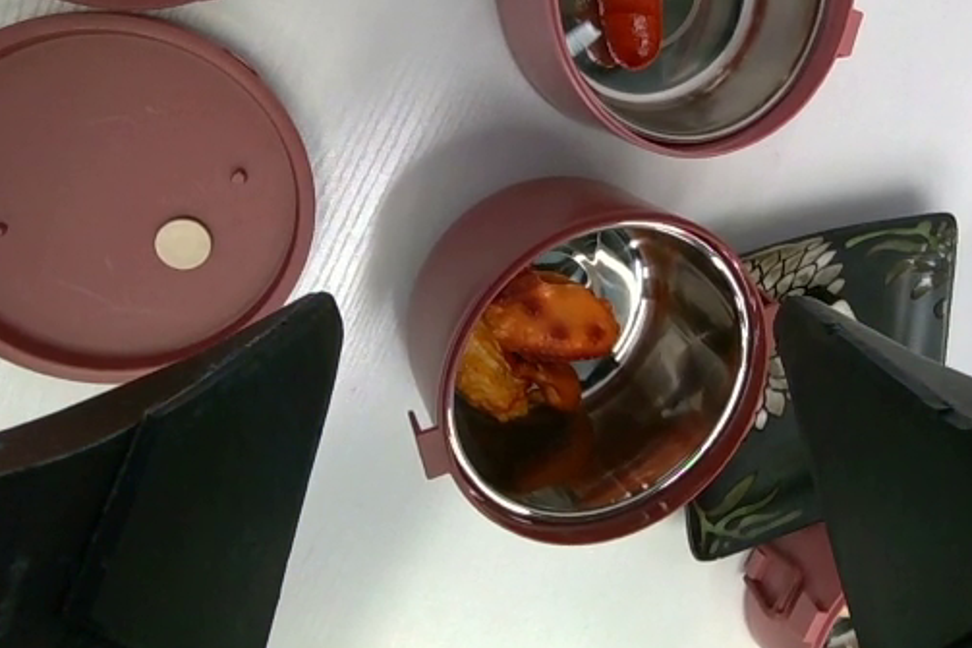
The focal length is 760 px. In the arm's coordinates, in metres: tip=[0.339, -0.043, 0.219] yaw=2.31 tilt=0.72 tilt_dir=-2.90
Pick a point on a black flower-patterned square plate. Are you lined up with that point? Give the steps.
Black flower-patterned square plate: at (886, 271)
Going straight down, the gripper lands at: (386, 152)
Gap right in the image ≈ 0.284 m
Gap up in the image ≈ -0.082 m
Image right, in the arm's axes = (cos(yaw), sin(yaw)) = (cos(2.31), sin(2.31)) = (-0.674, 0.739)
Image up, in the arm's axes = (-sin(yaw), cos(yaw)) = (-0.739, -0.674)
Move = gap right · image right + gap up · image up = 0.284 · (-0.674, 0.739) + (-0.082) · (-0.739, -0.674) = (-0.131, 0.265) m
Goal = tip + move = (0.339, -0.043) + (-0.131, 0.265) = (0.208, 0.222) m
Distance to move = √((-0.131)² + 0.265²) = 0.296 m
Lined up (within 0.02 m)? 0.296 ≥ 0.02, so no
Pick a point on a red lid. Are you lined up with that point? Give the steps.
Red lid: at (134, 175)
Going straight down, the gripper lands at: (386, 152)
Gap right in the image ≈ -0.099 m
Gap up in the image ≈ -0.003 m
Image right, in the arm's axes = (cos(yaw), sin(yaw)) = (cos(2.31), sin(2.31)) = (-0.674, 0.739)
Image up, in the arm's axes = (-sin(yaw), cos(yaw)) = (-0.739, -0.674)
Move = gap right · image right + gap up · image up = -0.099 · (-0.674, 0.739) + (-0.003) · (-0.739, -0.674) = (0.069, -0.071) m
Goal = tip + move = (0.339, -0.043) + (0.069, -0.071) = (0.408, -0.114) m
Distance to move = √(0.069² + (-0.071)²) = 0.099 m
Lined up (within 0.02 m)? 0.099 ≥ 0.02, so no
